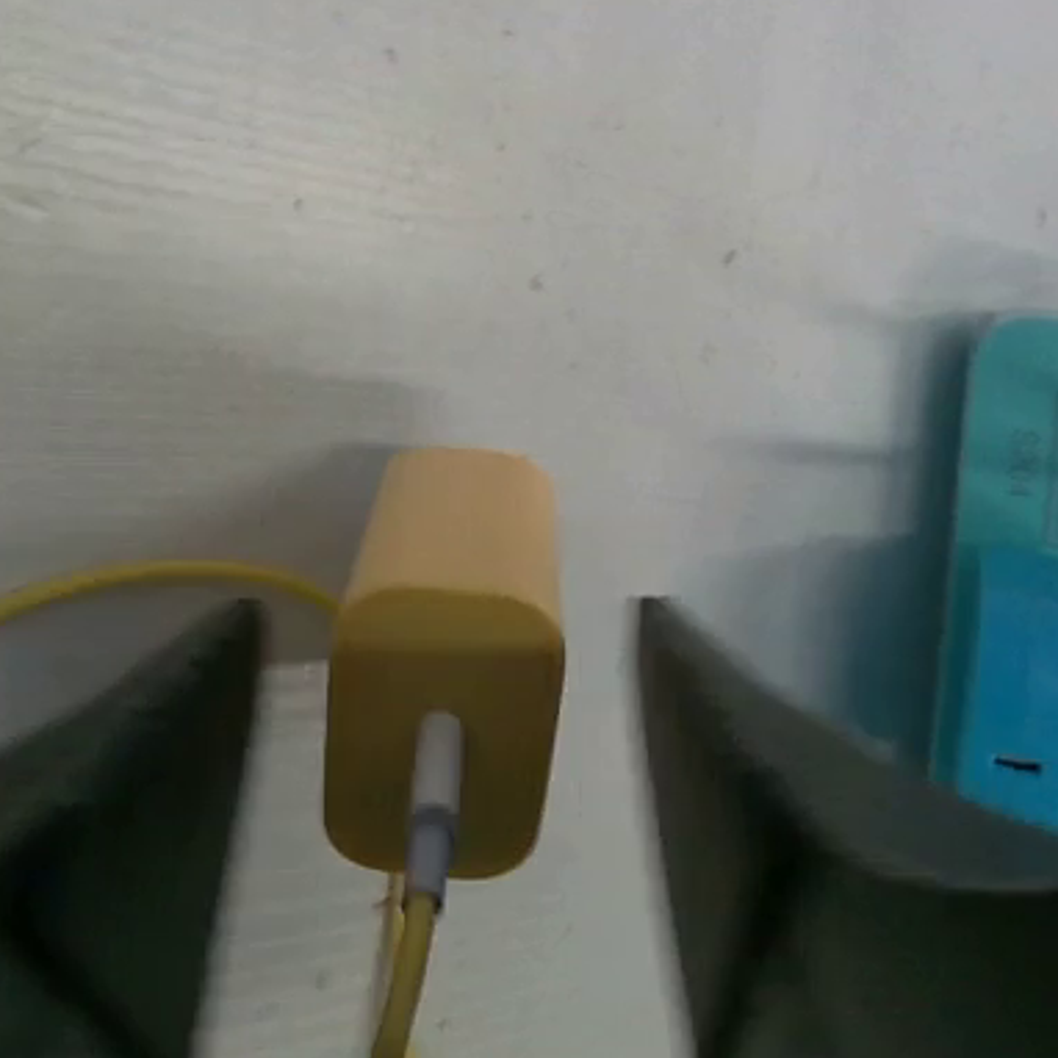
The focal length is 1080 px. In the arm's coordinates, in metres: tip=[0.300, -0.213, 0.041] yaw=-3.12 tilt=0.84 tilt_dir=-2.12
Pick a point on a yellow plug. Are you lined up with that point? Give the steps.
Yellow plug: pixel (447, 627)
Going straight down, the gripper lands at: (451, 613)
Offset right in the image ≈ -0.013 m
Offset up in the image ≈ 0.007 m
Image right, in the arm's axes = (cos(yaw), sin(yaw)) = (cos(-3.12), sin(-3.12)) = (-1.000, -0.022)
Image up, in the arm's axes = (-sin(yaw), cos(yaw)) = (0.022, -1.000)
Move = offset right × image right + offset up × image up = -0.013 × (-1.000, -0.022) + 0.007 × (0.022, -1.000) = (0.013, -0.007) m
Target = tip + move = (0.300, -0.213) + (0.013, -0.007) = (0.313, -0.220) m
Length of the move = √(0.013² + (-0.007)²) = 0.015 m
Lined up (within 0.02 m)? 0.015 < 0.02, so yes
